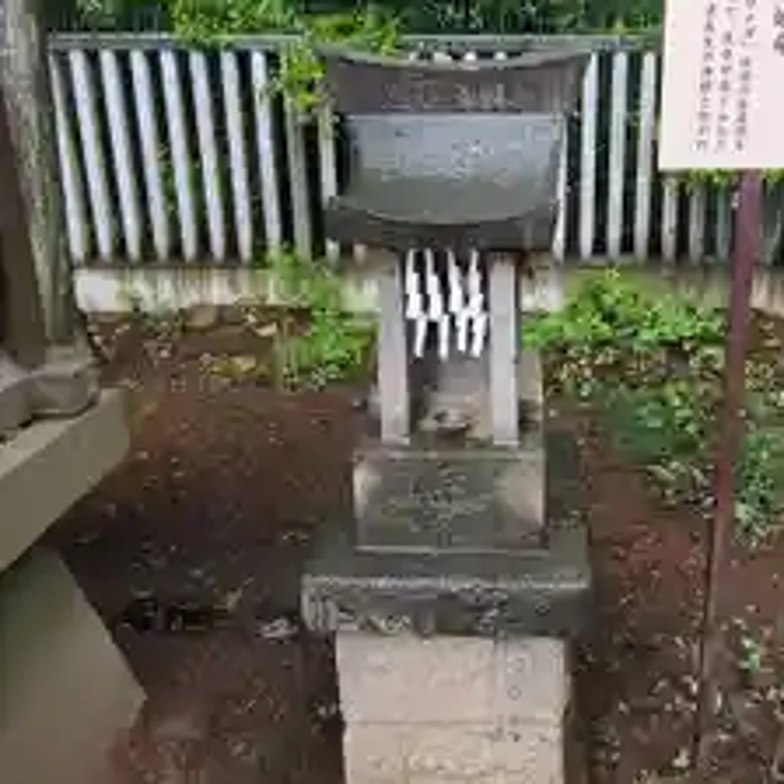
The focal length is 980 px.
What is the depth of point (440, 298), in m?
2.529
